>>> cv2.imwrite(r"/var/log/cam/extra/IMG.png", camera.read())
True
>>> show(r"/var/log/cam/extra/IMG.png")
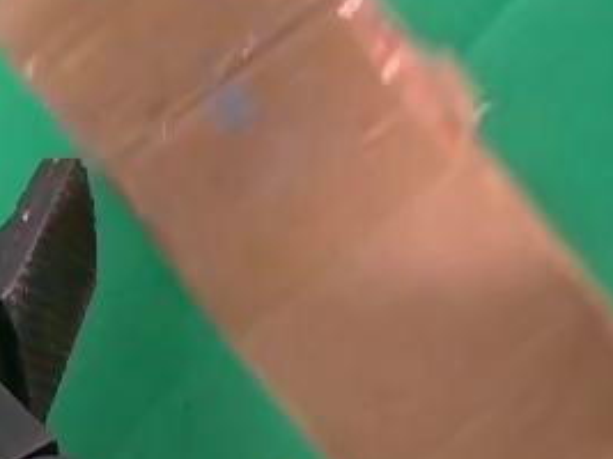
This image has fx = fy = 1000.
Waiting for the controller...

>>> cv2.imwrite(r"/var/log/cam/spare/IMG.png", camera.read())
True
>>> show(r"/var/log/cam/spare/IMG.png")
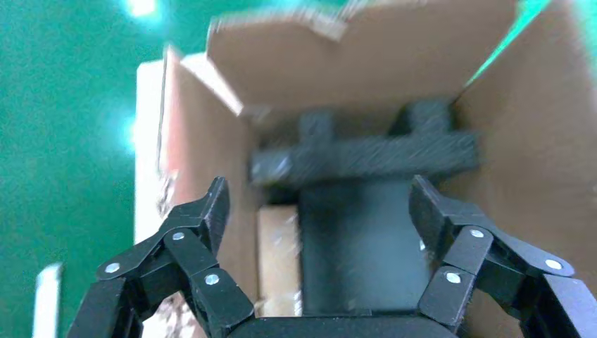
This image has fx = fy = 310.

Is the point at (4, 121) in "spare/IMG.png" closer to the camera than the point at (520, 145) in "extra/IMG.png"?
No
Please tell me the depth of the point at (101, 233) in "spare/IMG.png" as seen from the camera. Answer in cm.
43.0 centimetres
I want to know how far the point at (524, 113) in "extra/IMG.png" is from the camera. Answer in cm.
37.5 centimetres
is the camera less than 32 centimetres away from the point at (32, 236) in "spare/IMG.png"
No
